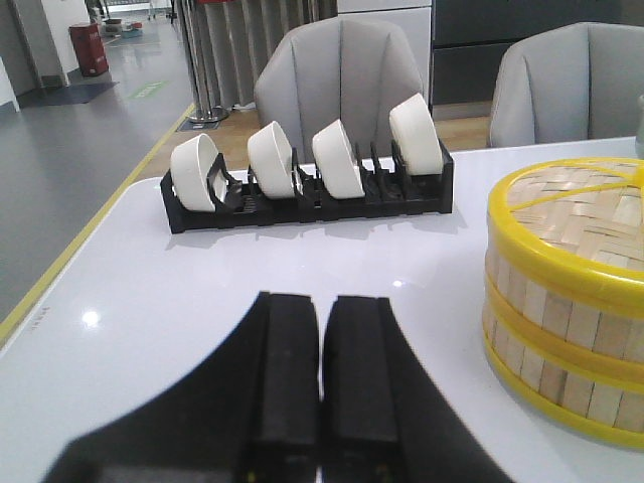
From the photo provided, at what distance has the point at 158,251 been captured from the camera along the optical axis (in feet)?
2.20

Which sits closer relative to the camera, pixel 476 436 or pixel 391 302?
pixel 476 436

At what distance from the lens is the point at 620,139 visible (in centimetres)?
88.3

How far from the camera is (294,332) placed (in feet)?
0.33

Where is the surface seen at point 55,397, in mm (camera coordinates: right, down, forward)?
(-241, 162, 450)

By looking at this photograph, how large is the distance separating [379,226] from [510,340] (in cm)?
30.0

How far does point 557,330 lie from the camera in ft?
1.17

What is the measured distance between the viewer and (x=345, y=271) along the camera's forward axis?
23.36 inches

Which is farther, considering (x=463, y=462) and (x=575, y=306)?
(x=575, y=306)

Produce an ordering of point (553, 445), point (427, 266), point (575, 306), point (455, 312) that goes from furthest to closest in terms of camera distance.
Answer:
point (427, 266) > point (455, 312) > point (553, 445) > point (575, 306)

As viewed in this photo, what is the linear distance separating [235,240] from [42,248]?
2.08 meters

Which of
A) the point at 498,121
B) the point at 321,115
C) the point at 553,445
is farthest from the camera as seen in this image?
the point at 321,115

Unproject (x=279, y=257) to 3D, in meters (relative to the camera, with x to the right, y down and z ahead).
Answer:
(-0.056, 0.049, 0.632)

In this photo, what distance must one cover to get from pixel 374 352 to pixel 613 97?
1101 millimetres

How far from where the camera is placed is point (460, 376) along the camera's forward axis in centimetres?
43.5

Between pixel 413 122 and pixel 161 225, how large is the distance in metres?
0.39

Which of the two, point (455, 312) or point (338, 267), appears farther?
point (338, 267)

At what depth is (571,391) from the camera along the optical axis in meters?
0.37

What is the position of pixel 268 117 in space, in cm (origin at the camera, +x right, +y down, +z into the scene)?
(-15.7, -29.3, 141.7)

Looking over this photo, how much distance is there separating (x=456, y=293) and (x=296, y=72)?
106.2 cm

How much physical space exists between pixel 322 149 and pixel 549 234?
0.37 m

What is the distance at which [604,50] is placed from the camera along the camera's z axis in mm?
999

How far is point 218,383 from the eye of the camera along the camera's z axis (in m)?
0.08
